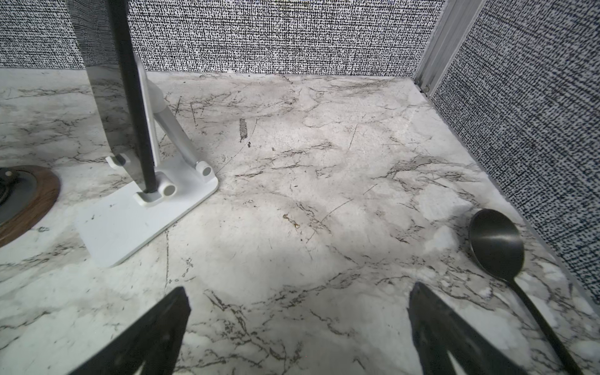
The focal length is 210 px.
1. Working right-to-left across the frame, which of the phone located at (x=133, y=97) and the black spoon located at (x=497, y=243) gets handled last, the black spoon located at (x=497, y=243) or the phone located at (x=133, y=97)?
The phone
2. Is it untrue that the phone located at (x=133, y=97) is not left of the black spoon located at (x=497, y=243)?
Yes
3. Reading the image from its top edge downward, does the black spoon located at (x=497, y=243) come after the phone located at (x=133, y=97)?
Yes
